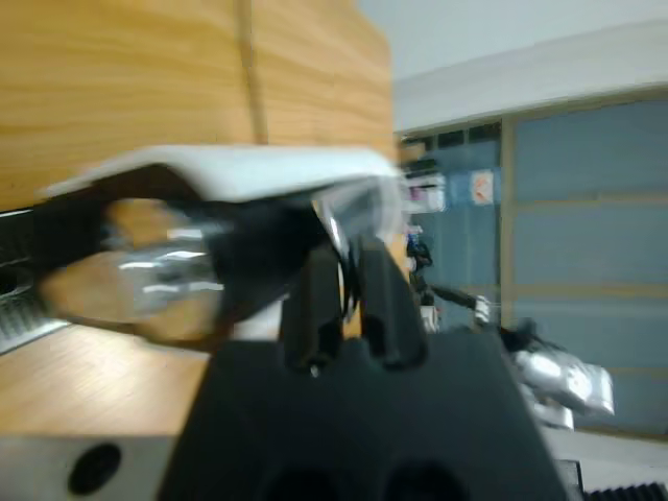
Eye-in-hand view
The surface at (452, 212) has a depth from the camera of 243 cm.
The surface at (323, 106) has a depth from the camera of 55 cm.
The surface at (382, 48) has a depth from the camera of 80 cm.
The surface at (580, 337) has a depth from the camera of 238 cm.
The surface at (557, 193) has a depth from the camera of 214 cm.
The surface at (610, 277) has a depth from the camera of 218 cm.
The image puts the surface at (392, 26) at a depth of 171 cm.
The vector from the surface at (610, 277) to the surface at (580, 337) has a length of 51 cm.
